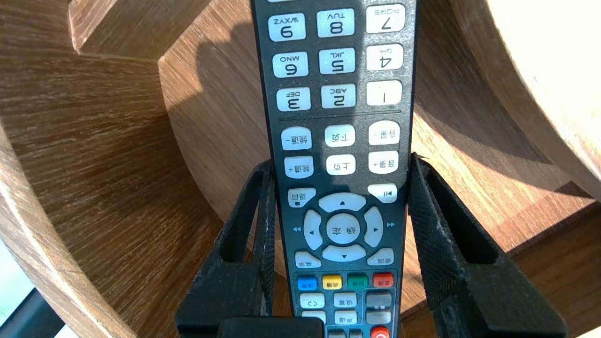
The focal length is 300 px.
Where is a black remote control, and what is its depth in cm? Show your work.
Pixel: (340, 94)
Endpoints: (275, 169), (408, 169)
Apparent size = 408 - 275 = 133 px
Real size ≈ 4.1 cm
Distance = focal length × real size / apparent size = 300 × 4.1 / 133 = 9.2 cm
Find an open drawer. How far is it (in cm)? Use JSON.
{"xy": [211, 122], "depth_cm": 18.8}
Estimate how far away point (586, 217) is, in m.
0.183
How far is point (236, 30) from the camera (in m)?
0.170
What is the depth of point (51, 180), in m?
0.109
